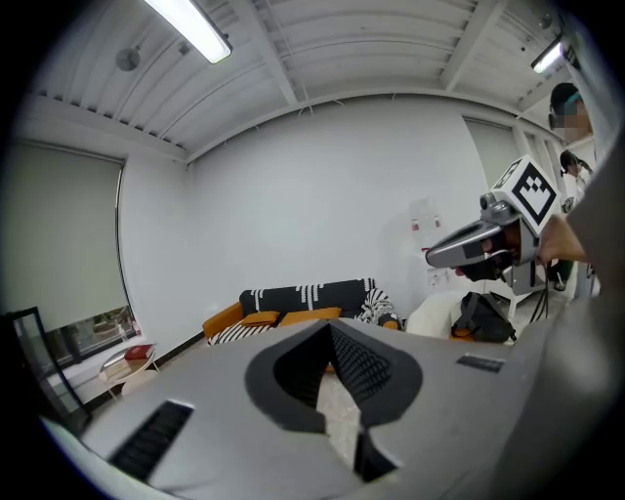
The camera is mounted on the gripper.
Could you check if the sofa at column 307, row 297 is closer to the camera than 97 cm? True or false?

False

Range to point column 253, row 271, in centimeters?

Its depth is about 158.8 cm.

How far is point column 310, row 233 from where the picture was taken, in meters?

Somewhere near 1.448 m.

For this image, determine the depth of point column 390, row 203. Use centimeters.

It's roughly 129.1 cm from the lens.

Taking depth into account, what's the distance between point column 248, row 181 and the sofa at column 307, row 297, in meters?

approx 1.470 m

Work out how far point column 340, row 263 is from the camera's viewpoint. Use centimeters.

140.6 cm from the camera.

